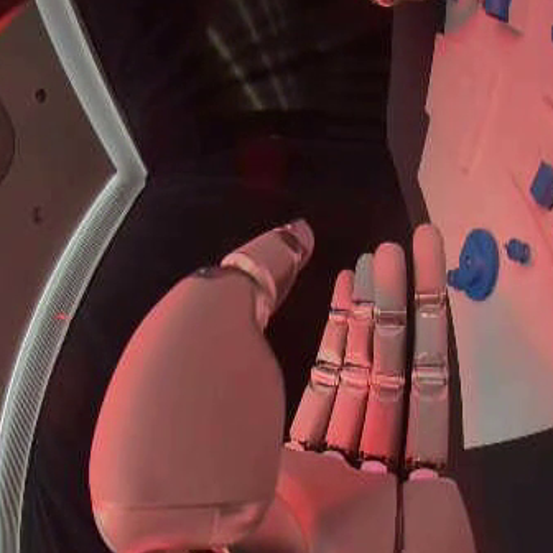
1. Ranking the point at column 81, row 234 and the point at column 466, row 311 by distance from the camera, which comes out farther?
the point at column 81, row 234
2. Checking: how far is the point at column 89, row 206 from my camera right now?
46.3 inches
3. If I drew a straight line from the point at column 464, row 221 to the point at column 102, row 145, how long would it be?
76.0 inches
